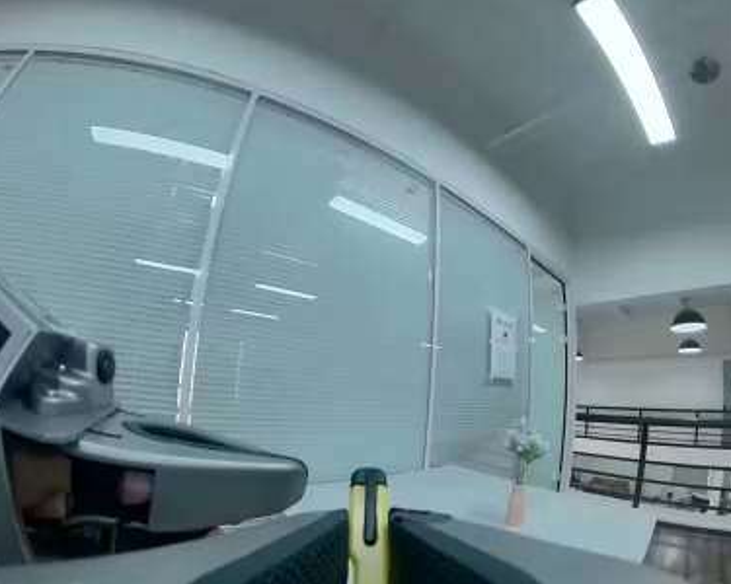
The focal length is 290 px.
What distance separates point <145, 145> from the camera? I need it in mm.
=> It's about 976 millimetres away.
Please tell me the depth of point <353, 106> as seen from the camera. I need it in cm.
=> 165.0 centimetres, roughly.
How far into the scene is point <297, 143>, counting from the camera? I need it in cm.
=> Estimated at 135.2 centimetres.
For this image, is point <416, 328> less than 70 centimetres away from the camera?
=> No
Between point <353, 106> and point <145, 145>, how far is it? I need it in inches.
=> Close to 44.5 inches.
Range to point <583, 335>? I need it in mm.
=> It's 3983 millimetres away.
